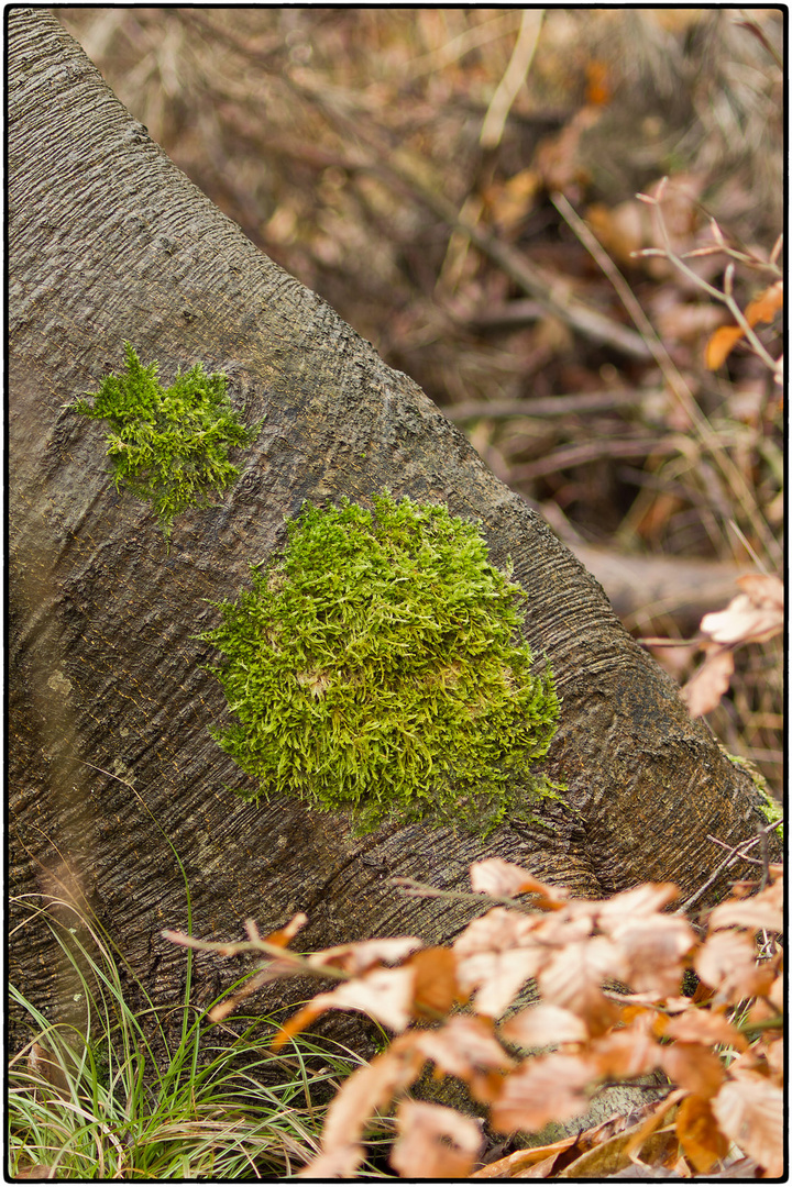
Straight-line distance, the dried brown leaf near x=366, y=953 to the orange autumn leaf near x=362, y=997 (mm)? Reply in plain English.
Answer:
The orange autumn leaf near x=362, y=997 lies at a distance from the dried brown leaf near x=366, y=953 of about 21 mm.
